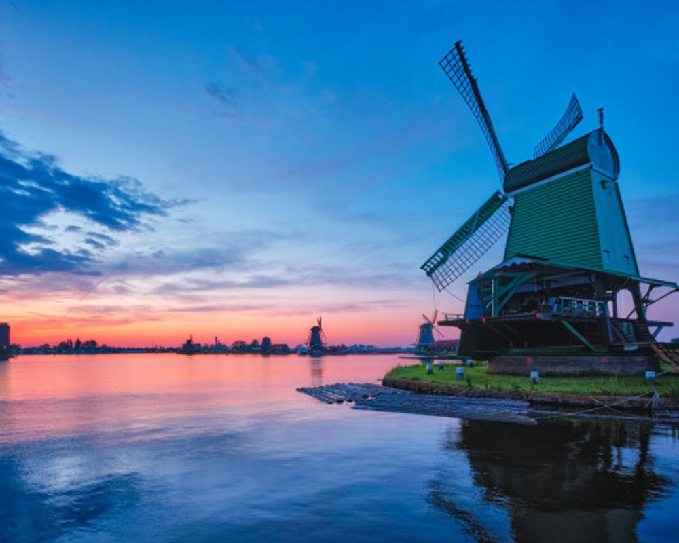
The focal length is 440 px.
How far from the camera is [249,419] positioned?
27.0m

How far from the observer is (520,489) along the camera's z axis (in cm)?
1203

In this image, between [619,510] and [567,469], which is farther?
[567,469]

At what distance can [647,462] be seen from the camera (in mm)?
14367

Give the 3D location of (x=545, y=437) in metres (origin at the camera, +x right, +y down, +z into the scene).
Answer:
(8.32, 6.70, 17.95)

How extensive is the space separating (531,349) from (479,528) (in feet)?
83.9

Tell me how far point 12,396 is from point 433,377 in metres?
39.9

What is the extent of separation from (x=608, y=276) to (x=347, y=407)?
21.3 meters

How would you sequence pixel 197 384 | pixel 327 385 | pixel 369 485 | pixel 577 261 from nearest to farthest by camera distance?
pixel 369 485
pixel 577 261
pixel 327 385
pixel 197 384

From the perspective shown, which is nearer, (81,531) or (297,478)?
(81,531)

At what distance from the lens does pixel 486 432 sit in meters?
19.5

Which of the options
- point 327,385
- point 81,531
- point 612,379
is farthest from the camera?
point 327,385

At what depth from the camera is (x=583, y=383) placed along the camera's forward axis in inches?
1077

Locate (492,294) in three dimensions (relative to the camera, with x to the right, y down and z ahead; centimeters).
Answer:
(1214, 180, 3528)

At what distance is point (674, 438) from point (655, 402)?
4.63 metres

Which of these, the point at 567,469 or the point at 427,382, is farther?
the point at 427,382

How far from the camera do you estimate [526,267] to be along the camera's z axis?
111 feet

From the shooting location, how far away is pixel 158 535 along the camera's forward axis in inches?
397

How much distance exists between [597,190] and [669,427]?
64.9 ft

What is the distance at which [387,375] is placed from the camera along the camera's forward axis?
1785 inches

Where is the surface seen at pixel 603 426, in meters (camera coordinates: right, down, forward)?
(11.79, 6.91, 19.83)

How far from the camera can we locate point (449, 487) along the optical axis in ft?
41.2

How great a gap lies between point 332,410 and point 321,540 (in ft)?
64.4
